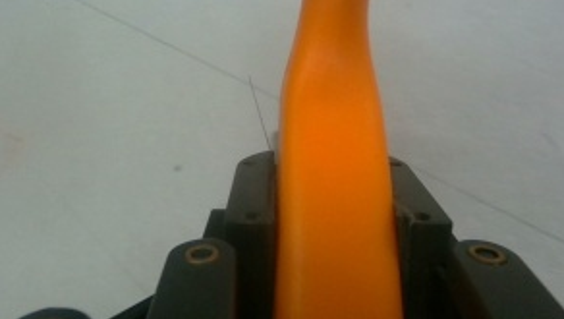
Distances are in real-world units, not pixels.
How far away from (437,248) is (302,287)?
2.6 cm

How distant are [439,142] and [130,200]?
12.7 centimetres

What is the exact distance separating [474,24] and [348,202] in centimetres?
11.2

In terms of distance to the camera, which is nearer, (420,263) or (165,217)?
(420,263)

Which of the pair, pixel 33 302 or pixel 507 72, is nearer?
pixel 507 72

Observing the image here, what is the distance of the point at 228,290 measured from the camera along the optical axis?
0.06m

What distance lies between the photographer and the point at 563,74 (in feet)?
0.45

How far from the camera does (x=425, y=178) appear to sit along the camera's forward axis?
0.14 metres

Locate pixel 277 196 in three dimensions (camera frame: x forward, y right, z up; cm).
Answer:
(8.9, -0.1, -0.8)

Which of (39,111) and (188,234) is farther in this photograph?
(39,111)

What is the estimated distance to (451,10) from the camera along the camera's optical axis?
0.537ft

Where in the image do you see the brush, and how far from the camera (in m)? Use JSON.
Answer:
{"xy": [337, 252], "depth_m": 0.078}

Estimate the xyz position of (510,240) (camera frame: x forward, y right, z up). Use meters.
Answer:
(0.122, 0.067, -0.024)

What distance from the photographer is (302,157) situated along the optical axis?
8.8 cm

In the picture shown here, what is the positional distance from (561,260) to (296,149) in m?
0.09

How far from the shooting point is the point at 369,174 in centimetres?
8.6

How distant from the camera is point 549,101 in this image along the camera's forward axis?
0.14 metres

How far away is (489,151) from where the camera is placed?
0.14 m
